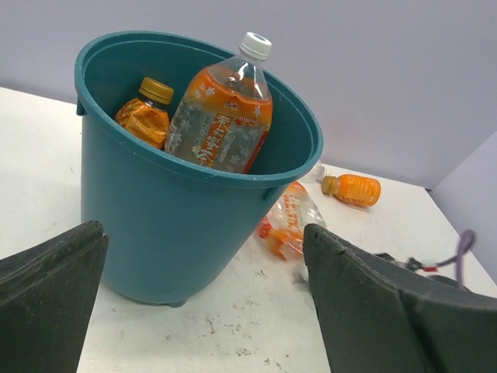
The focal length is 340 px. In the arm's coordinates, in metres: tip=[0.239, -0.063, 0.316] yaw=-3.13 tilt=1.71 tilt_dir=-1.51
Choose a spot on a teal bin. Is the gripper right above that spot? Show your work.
Teal bin: at (180, 211)
Where the gripper would land: below the picture
Offset right in the picture: about 0.007 m
Offset up in the picture: about 0.097 m
Picture right, in the arm's axes = (cos(yaw), sin(yaw)) = (cos(-3.13), sin(-3.13)) = (-1.000, -0.012)
Picture up, in the arm's axes = (-sin(yaw), cos(yaw)) = (0.012, -1.000)
Move = offset right * picture right + offset up * picture up = 0.007 * (-1.000, -0.012) + 0.097 * (0.012, -1.000) = (-0.006, -0.097) m
Goal = tip + move = (0.239, -0.063) + (-0.006, -0.097) = (0.233, -0.160) m
Length of the move = sqrt((-0.006)^2 + (-0.097)^2) = 0.097 m
Lined up (within 0.02 m)? 0.097 >= 0.02, so no
